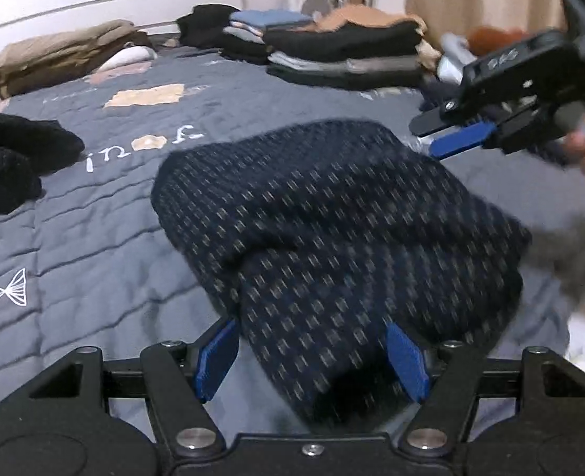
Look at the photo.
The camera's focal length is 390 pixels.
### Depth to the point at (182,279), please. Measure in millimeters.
Its depth is about 303 mm.

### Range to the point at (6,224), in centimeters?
Its depth is about 37.2 cm.

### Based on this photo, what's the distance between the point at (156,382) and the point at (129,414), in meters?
Looks like 0.152 m.

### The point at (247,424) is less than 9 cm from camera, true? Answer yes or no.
no

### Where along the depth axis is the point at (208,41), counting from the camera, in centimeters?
Close to 142.7 cm.

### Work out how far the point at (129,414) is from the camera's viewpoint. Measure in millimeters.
Its depth is about 200 mm.

